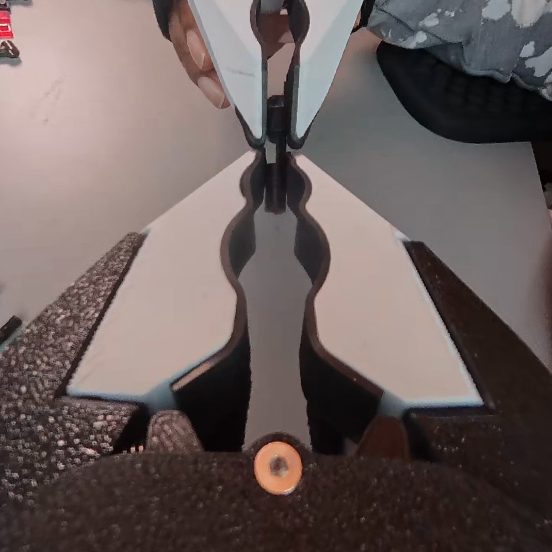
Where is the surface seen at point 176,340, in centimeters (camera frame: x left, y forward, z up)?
(1.7, 7.5, -1.0)

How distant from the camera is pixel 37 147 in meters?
0.213

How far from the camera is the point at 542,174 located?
0.427 meters

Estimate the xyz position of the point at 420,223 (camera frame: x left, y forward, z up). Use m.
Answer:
(-0.093, 0.264, 0.038)

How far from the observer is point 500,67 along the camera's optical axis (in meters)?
0.307

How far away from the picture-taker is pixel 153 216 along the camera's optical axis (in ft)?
0.710

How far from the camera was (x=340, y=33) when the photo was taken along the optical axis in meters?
0.125

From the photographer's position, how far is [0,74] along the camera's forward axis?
8.74 inches

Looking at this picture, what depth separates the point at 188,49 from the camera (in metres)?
0.166

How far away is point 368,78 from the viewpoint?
0.312 m

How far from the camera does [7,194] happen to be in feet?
0.655

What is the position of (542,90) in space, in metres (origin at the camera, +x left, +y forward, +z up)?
(-0.229, 0.330, 0.162)
